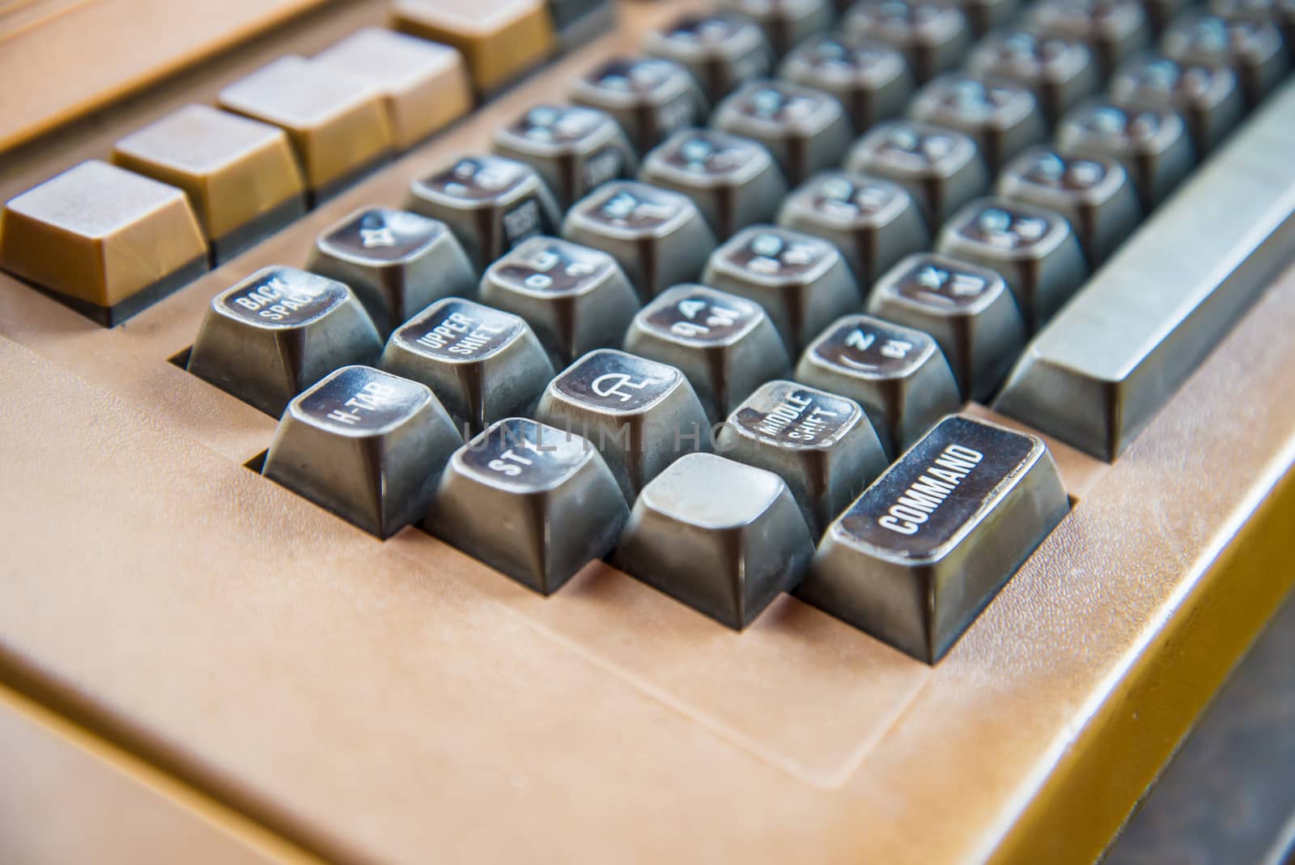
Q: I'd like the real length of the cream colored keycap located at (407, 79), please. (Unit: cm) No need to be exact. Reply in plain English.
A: Best guess, 2 cm.
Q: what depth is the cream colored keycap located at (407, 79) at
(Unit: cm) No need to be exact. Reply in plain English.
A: It's 24 cm away.
